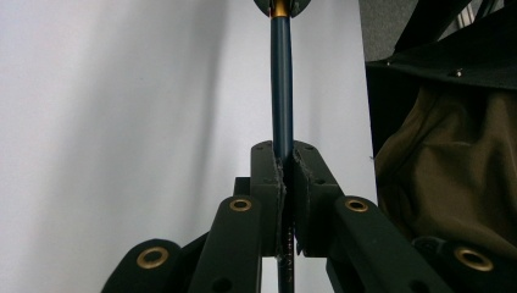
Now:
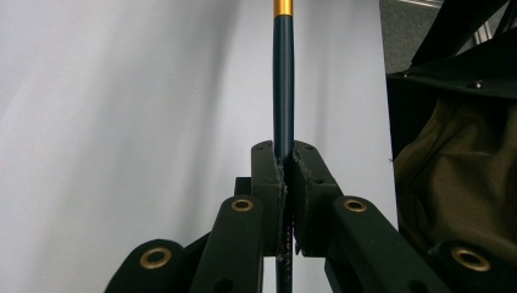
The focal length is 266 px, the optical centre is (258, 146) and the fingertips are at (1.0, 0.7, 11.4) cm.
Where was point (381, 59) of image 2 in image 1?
[360, 52]
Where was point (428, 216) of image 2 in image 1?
[412, 207]
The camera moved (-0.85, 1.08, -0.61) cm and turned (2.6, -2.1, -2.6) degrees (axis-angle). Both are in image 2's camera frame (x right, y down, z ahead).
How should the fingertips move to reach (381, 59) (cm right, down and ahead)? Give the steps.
Same point in image 1: (360, 52)
Lens distortion: small
Without the rotation = (360, 52) rotated by (-2.6, 2.1, 2.6) degrees = (374, 69)
Shift in y = 69 - 59 = 10 px
Pixels from centre = 69 - 146 = -77 px
Depth = (focal length · move down - pixels from centre · move ahead) / shift = (266 · 1.08 - (-77) · (-0.61)) / 10 = (287.28 - 46.97) / 10 = 240.31 / 10 = 24.0 cm
Right of the camera ≈ 11.1 cm
Down from the camera ≈ -8.0 cm
From the fingertips = (right, down, depth) - fingertips = (11.1, -8.0, 24.0) - (1.0, 0.7, 11.4) = (10.1, -8.7, 12.6) cm
Is that point where the fingertips would close? no
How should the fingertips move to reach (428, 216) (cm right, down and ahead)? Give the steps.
Same point in image 1: (412, 207)
Lens distortion: small
Without the rotation = (412, 207) rotated by (-2.6, 2.1, 2.6) degrees = (424, 229)
Shift in y = 229 - 216 = 13 px
Pixels from centre = 229 - 146 = 83 px
Depth = (focal length · move down - pixels from centre · move ahead) / shift = (266 · 1.08 - 83 · (-0.61)) / 13 = (287.28 - (-50.63)) / 13 = 337.91 / 13 = 26.0 cm
Right of the camera ≈ 16.8 cm
Down from the camera ≈ 6.9 cm
From the fingertips = (right, down, depth) - fingertips = (16.8, 6.9, 26.0) - (1.0, 0.7, 11.4) = (15.8, 6.2, 14.6) cm
Is that point where the fingertips would close? no
